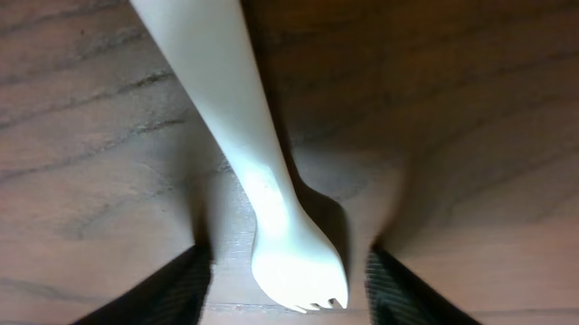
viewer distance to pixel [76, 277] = 0.106 m
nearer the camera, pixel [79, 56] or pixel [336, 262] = pixel [79, 56]
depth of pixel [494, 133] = 0.069 m
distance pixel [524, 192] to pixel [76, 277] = 0.148 m
